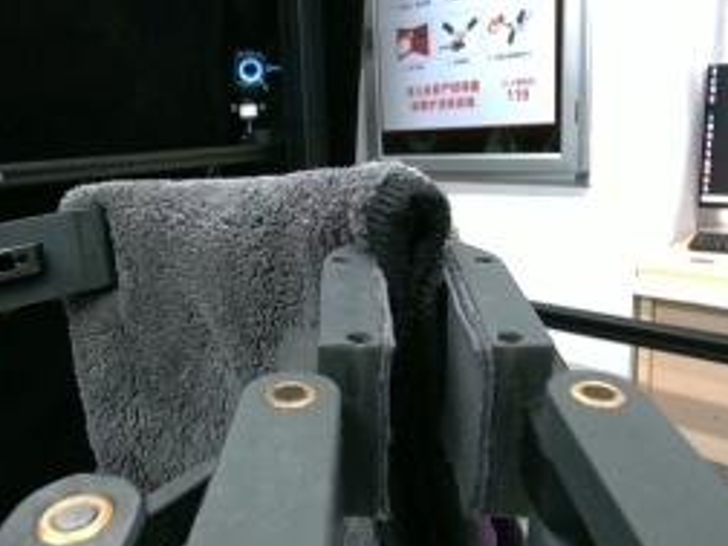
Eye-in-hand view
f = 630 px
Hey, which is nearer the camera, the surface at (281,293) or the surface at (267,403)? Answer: The surface at (267,403) is closest.
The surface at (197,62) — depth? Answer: The depth is 1.39 meters.
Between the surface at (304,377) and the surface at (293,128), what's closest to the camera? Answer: The surface at (304,377) sits closer.
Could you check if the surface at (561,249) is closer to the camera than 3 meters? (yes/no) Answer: yes
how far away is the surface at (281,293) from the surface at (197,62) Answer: About 1.39 meters apart.
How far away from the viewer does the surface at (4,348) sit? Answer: I'd say 1.25 meters.
